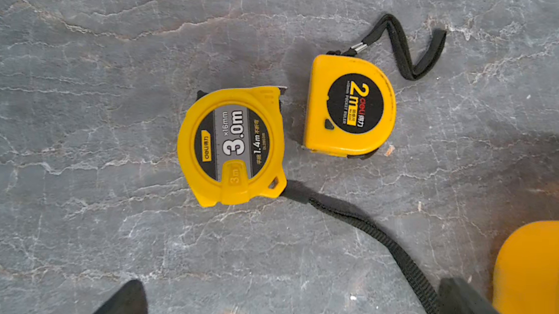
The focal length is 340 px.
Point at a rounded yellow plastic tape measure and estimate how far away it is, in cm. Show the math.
Position in the image: (232, 131)
Edge pixels: (177, 150), (284, 143)
Span in pixels = √((284 - 177)² + (150 - 143)²) = 107 px
Actual span ≈ 5.7 cm
Depth = focal length · actual span / span in pixels = 340 · 5.7 / 107 = 18.1 cm
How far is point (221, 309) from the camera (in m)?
0.19
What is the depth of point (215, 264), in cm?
19.7
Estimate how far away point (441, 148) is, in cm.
23.3
